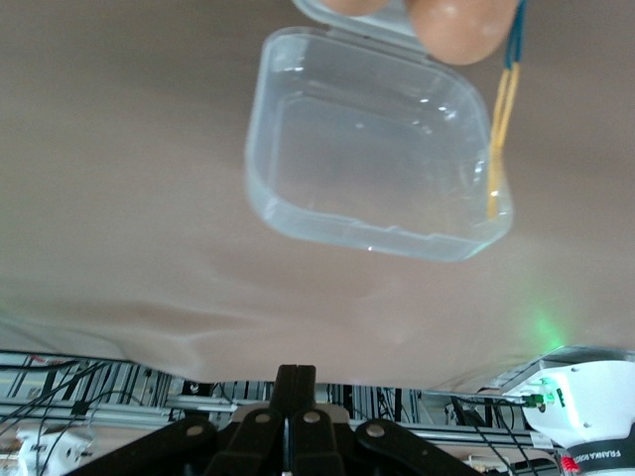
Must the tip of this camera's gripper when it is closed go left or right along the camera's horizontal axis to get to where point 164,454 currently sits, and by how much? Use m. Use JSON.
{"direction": "left", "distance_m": 0.030}

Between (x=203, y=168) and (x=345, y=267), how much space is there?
17.7cm

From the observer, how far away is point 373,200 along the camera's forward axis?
287 mm

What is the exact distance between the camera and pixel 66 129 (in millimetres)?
259

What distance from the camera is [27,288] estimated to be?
437 millimetres

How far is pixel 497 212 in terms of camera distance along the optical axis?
0.529 feet

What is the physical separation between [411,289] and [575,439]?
43.1 centimetres

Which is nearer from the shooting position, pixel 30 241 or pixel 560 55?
pixel 560 55

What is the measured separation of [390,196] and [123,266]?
0.286 m

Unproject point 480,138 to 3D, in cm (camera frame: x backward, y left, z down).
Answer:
(-19.6, -8.2, -5.3)

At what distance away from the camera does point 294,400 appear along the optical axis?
130 mm

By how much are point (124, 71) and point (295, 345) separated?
17.08 inches

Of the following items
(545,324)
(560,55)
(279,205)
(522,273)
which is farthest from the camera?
(545,324)

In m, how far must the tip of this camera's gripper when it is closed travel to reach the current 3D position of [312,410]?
0.046

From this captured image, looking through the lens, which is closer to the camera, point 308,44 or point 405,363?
point 308,44

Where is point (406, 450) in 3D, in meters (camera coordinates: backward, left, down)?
(-0.100, -0.022, 0.054)

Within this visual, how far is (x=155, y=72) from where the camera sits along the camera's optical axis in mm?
227

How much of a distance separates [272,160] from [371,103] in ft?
0.298

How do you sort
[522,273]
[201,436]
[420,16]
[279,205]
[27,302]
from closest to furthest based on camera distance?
[201,436]
[279,205]
[420,16]
[522,273]
[27,302]

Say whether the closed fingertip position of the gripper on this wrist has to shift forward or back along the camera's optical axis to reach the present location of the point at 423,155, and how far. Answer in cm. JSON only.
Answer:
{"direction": "forward", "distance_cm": 6.9}

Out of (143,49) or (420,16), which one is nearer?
(420,16)

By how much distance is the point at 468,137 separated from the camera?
20.3 centimetres

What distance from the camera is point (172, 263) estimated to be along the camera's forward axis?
39.2 cm

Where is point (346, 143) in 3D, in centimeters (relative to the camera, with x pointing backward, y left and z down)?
(-24.4, -1.7, -6.3)

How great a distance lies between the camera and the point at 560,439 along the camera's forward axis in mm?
625

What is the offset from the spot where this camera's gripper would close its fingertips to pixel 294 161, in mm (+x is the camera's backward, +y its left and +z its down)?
(-94, 7, -117)

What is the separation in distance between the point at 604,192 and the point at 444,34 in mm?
238
